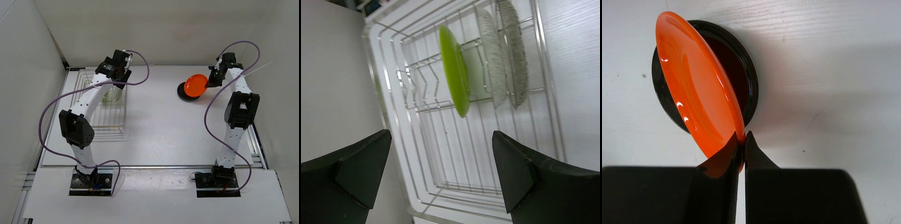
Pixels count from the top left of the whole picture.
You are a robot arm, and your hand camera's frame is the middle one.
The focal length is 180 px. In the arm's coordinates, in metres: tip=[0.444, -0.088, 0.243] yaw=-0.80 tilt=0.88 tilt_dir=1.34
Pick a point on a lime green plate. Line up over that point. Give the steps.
Lime green plate: at (456, 77)
Where the gripper would land: (512, 104)
Error right in the picture ≈ -0.042 m
Error up in the picture ≈ 0.047 m
Picture right, in the arm's axes = (cos(yaw), sin(yaw)) = (cos(-0.80), sin(-0.80)) = (0.697, -0.717)
Picture up, in the arm's axes = (-sin(yaw), cos(yaw)) = (0.717, 0.697)
Move = error right × picture right + error up × picture up = -0.042 × (0.697, -0.717) + 0.047 × (0.717, 0.697) = (0.004, 0.063) m
New position = tip + move = (0.444, -0.088) + (0.004, 0.063) = (0.448, -0.025) m
Length of the move = √(0.004² + 0.063²) = 0.063 m
Already lined up (within 0.02 m)? 0.063 ≥ 0.02, so no
